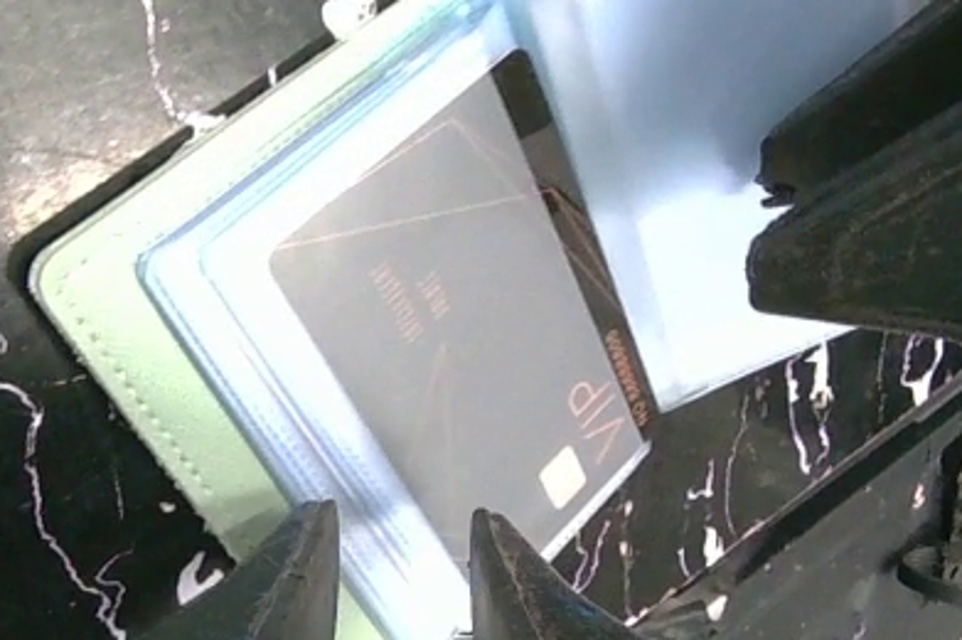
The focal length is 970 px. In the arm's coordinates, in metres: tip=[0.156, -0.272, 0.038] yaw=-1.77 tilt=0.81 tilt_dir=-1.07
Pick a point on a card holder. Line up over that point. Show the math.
Card holder: at (672, 20)
Spot straight below the gripper: (360, 509)
Gap right in the picture ≈ 0.055 m
Gap up in the picture ≈ 0.074 m
Picture right, in the arm's axes = (cos(yaw), sin(yaw)) = (cos(-1.77), sin(-1.77)) = (-0.198, -0.980)
Picture up, in the arm's axes = (-sin(yaw), cos(yaw)) = (0.980, -0.198)
Move = gap right × picture right + gap up × picture up = 0.055 × (-0.198, -0.980) + 0.074 × (0.980, -0.198) = (0.062, -0.069) m
New position = tip + move = (0.156, -0.272) + (0.062, -0.069) = (0.218, -0.341) m
Distance to move = √(0.062² + (-0.069)²) = 0.093 m
Lined up to begin with (within 0.02 m)? 0.093 ≥ 0.02, so no
